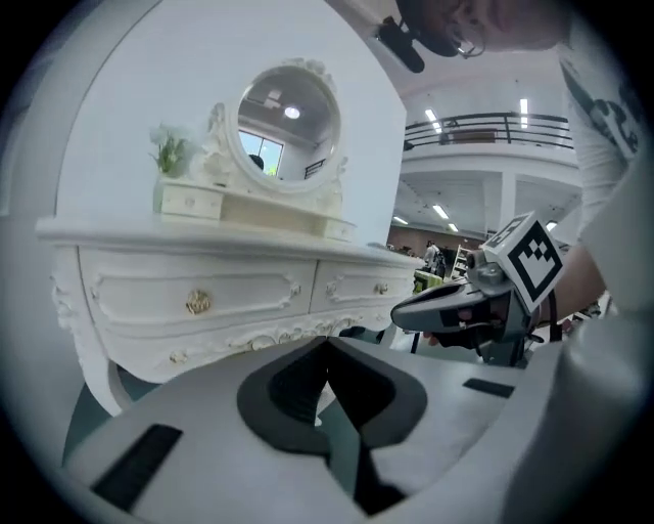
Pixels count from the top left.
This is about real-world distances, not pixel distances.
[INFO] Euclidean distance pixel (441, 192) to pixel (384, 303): 378 cm
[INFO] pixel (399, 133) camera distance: 92 cm
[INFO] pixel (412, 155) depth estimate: 224 cm
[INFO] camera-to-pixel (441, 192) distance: 283 cm
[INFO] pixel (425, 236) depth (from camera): 454 cm
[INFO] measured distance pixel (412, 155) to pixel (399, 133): 190 cm
